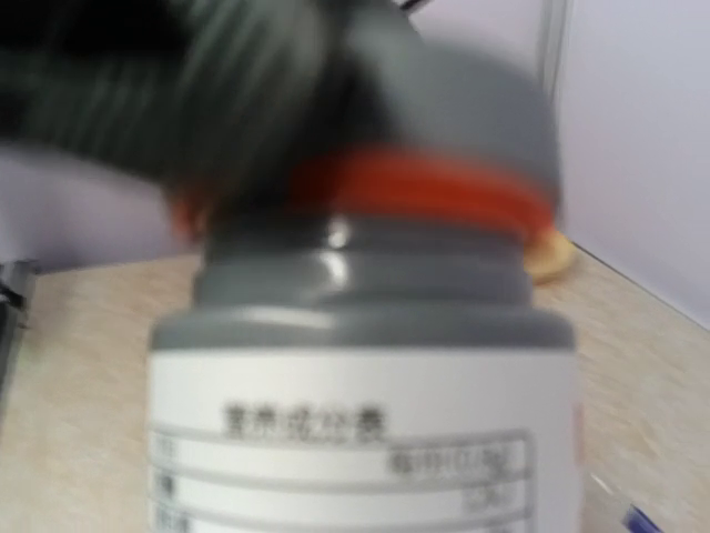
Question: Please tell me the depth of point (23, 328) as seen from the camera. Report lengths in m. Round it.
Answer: 0.53 m.

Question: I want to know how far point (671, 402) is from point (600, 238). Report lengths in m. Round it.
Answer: 0.36 m.

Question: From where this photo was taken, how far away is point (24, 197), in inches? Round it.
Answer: 25 in.

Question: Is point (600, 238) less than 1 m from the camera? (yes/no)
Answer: Yes.

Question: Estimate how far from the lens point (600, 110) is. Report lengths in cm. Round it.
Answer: 74 cm.

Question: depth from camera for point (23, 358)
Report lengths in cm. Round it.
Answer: 48 cm.

